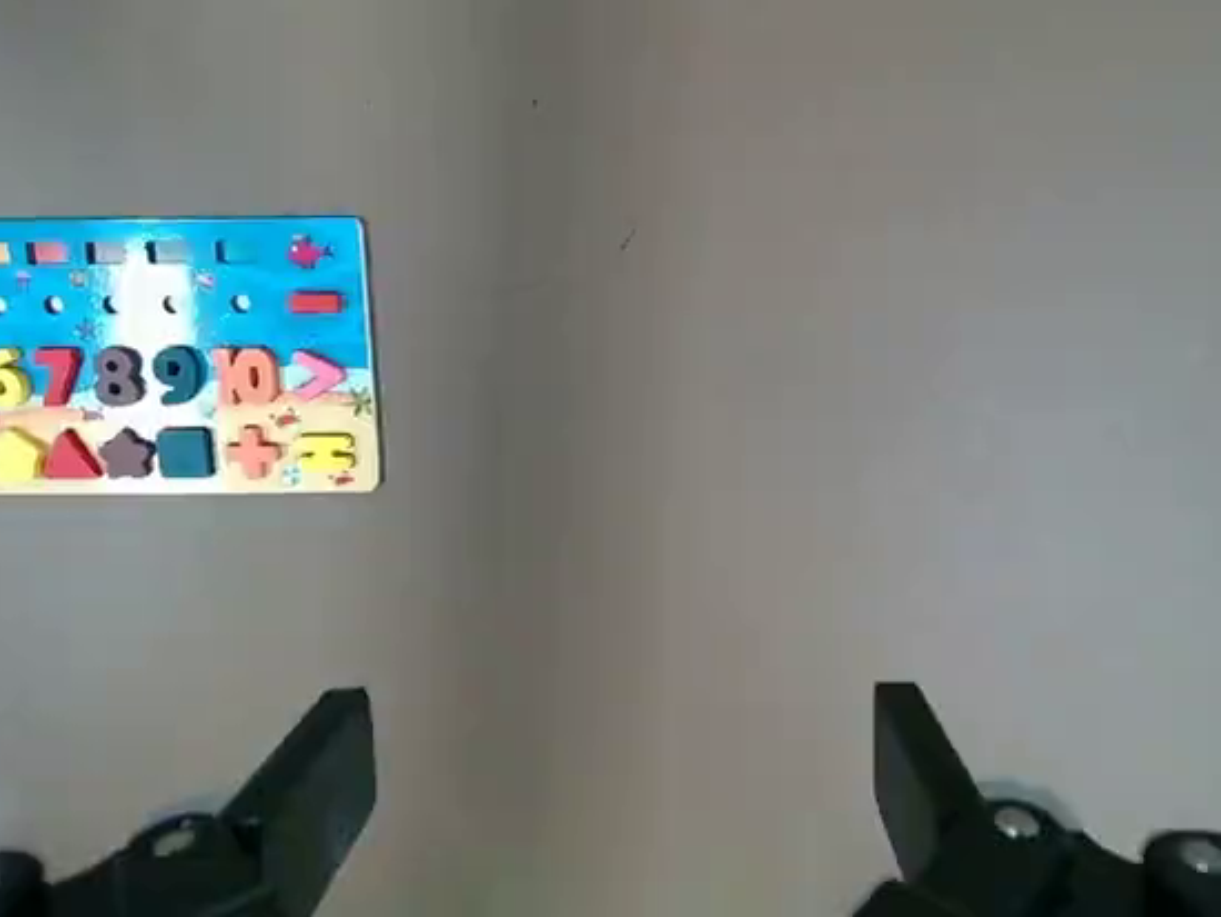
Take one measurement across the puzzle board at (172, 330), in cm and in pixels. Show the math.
Physical span ~ 17.8 cm
Edges: (172, 220), (172, 491)
Apparent span = 491 - 220 = 271 px
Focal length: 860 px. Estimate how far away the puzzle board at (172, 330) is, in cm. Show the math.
Distance = focal length * physical span / apparent span = 860 * 17.8 / 271 = 56.5 cm
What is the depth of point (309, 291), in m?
0.546
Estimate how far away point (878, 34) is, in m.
0.515
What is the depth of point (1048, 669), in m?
0.586
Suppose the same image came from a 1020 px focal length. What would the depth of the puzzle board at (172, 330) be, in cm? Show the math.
Distance = focal length * physical span / apparent span = 1020 * 17.8 / 271 = 67.0 cm
